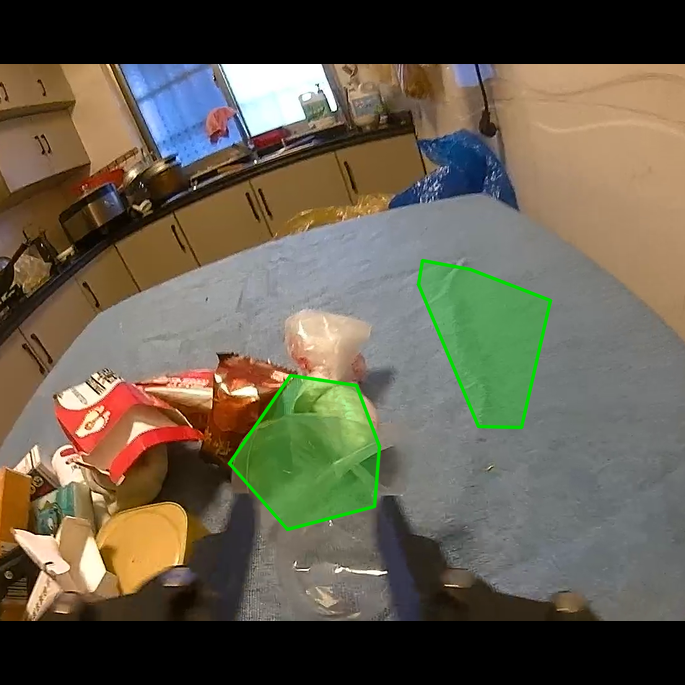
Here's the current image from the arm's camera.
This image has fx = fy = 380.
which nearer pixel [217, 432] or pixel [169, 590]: Pixel [169, 590]
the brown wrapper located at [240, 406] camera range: 0.181 meters
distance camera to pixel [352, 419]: 0.175 meters
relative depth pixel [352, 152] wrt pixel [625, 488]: 1.279 meters
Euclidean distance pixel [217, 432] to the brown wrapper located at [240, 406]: 0.019 meters
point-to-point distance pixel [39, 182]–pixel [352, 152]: 1.539 meters
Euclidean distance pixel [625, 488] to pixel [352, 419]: 0.139 meters
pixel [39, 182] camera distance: 1.344 meters
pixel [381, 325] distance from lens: 0.295 meters
